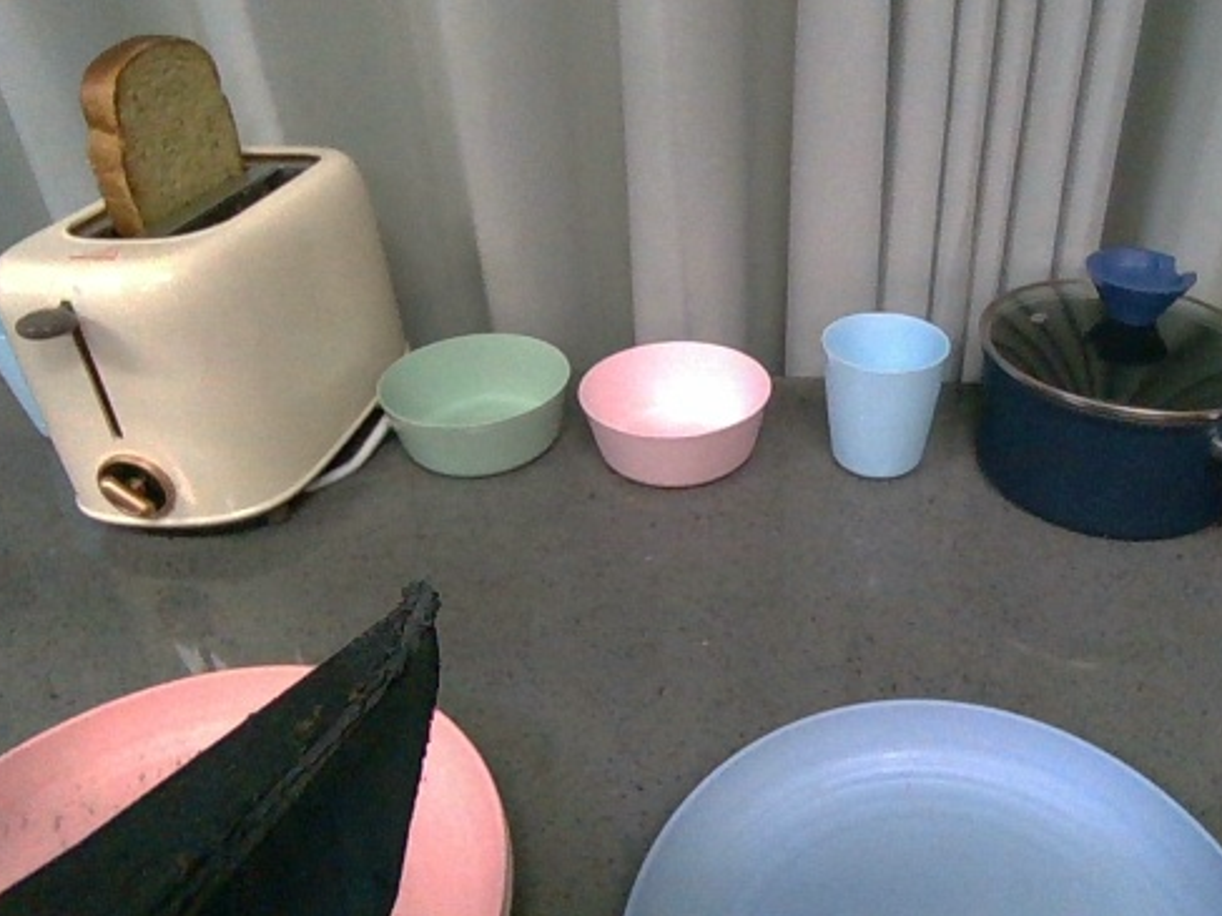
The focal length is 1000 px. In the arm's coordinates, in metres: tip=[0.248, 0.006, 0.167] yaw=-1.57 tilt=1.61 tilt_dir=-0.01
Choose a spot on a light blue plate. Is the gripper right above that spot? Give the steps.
Light blue plate: pixel (894, 849)
Where the gripper would land: below the picture
Offset right in the picture: about 0.035 m
Offset up in the picture: about 0.180 m
Picture right, in the arm's axes = (cos(yaw), sin(yaw)) = (cos(-1.57), sin(-1.57)) = (0.001, -1.000)
Picture up, in the arm's axes = (-sin(yaw), cos(yaw)) = (1.000, 0.001)
Move = offset right * picture right + offset up * picture up = 0.035 * (0.001, -1.000) + 0.180 * (1.000, 0.001) = (0.180, -0.035) m
Target = tip + move = (0.248, 0.006) + (0.180, -0.035) = (0.428, -0.029) m
Distance to move = sqrt(0.180^2 + (-0.035)^2) = 0.183 m
Lined up (within 0.02 m)? 0.183 >= 0.02, so no
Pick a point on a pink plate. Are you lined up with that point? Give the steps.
Pink plate: pixel (28, 804)
Where the gripper would land: below the picture
Offset right in the picture: about -0.289 m
Offset up in the picture: about 0.181 m
Picture right, in the arm's axes = (cos(yaw), sin(yaw)) = (cos(-1.57), sin(-1.57)) = (0.001, -1.000)
Picture up, in the arm's axes = (-sin(yaw), cos(yaw)) = (1.000, 0.001)
Move = offset right * picture right + offset up * picture up = -0.289 * (0.001, -1.000) + 0.181 * (1.000, 0.001) = (0.181, 0.289) m
Target = tip + move = (0.248, 0.006) + (0.181, 0.289) = (0.429, 0.295) m
Distance to move = sqrt(0.181^2 + 0.289^2) = 0.341 m
Lined up (within 0.02 m)? 0.341 >= 0.02, so no
